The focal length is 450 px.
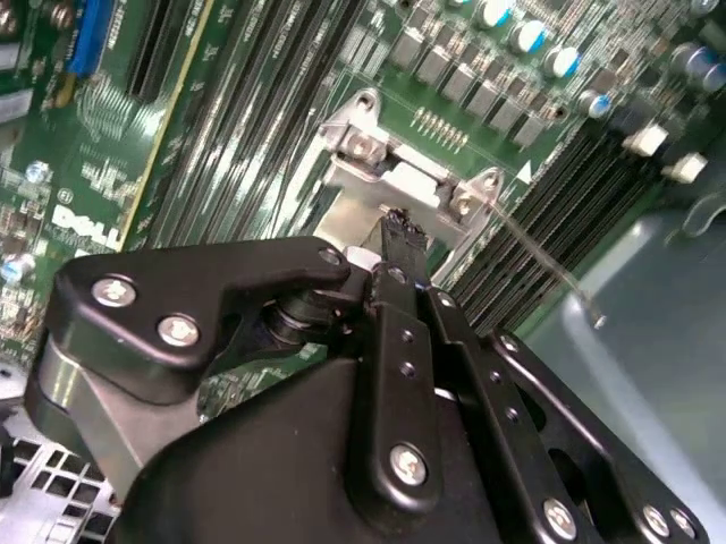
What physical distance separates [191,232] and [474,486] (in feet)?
0.471

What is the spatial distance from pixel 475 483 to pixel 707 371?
0.109 m

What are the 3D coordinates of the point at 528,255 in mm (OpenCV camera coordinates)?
(70, -6, 187)

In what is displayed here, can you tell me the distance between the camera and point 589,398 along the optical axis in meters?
0.168

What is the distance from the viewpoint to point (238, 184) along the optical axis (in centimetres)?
16.8

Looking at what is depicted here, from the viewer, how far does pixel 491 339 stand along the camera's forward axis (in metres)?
0.118

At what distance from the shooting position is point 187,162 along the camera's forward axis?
0.163 m

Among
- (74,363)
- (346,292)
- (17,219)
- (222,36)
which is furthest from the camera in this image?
(17,219)

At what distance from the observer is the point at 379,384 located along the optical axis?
76 mm

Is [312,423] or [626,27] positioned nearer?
[312,423]

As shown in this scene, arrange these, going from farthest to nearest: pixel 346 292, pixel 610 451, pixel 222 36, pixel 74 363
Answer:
pixel 222 36, pixel 346 292, pixel 610 451, pixel 74 363

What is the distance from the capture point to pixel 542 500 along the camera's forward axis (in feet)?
0.222

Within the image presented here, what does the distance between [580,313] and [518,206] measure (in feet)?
0.187

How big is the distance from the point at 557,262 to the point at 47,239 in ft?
0.692

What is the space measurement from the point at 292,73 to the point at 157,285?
3.98 inches

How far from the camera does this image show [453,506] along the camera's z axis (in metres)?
0.068

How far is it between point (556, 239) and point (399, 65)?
94 mm

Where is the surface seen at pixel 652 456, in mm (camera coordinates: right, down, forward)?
(91, 59, 139)

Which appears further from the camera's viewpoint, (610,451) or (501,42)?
(501,42)

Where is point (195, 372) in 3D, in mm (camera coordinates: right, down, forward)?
(-25, 16, 68)

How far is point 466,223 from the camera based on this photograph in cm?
17.7

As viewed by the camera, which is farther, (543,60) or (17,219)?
(17,219)

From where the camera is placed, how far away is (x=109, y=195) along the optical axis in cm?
17.1
